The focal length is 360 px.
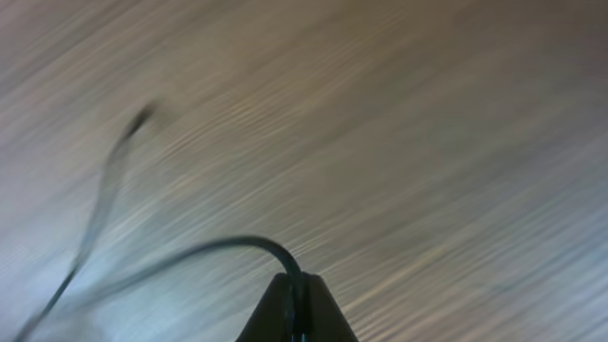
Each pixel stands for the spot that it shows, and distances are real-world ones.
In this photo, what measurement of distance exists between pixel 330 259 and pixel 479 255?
0.299 feet

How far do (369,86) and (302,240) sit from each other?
11.1 cm

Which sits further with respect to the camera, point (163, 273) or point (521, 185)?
point (163, 273)

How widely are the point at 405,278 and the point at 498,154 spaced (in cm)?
9.7

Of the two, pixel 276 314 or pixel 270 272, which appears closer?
pixel 276 314

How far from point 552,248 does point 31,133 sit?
0.370 m

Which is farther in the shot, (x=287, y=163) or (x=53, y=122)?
(x=53, y=122)

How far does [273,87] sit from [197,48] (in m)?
0.066

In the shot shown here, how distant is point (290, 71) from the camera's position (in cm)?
24.4

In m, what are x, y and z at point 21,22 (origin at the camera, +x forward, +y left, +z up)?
(0.276, 0.227, 0.120)

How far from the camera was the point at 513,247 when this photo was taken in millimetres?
217

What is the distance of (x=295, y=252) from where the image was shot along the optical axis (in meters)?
0.233

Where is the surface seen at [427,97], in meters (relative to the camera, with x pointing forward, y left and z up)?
(0.231, -0.081, 0.048)

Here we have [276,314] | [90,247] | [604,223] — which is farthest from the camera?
[90,247]

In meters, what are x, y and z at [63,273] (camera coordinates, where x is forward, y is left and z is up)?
(0.252, 0.172, -0.074)

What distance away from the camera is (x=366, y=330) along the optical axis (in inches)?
8.79

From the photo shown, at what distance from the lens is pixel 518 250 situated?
217 millimetres

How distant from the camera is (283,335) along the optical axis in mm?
68

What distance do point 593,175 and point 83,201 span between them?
33.8cm

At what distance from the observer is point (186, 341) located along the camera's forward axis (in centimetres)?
23.7

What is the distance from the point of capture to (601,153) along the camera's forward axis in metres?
0.215

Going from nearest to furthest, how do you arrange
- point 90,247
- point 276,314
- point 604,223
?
point 276,314
point 604,223
point 90,247

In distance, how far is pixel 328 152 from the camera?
0.775ft
